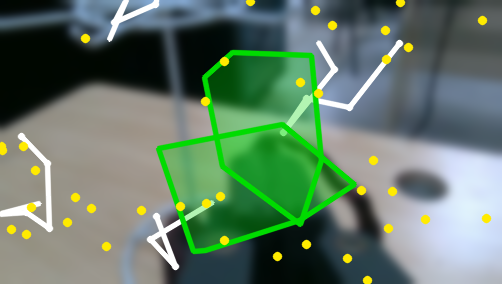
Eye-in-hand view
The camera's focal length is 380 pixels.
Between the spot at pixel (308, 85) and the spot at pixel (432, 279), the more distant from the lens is the spot at pixel (308, 85).
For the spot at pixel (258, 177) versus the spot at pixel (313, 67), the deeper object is the spot at pixel (313, 67).
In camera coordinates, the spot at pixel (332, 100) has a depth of 2.0 meters.
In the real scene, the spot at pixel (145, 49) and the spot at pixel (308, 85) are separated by 1.1 meters, point to point.
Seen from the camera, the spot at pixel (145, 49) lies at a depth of 1.4 meters.
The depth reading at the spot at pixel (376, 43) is 2.8 meters.
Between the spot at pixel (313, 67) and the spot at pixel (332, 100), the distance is 0.5 meters.
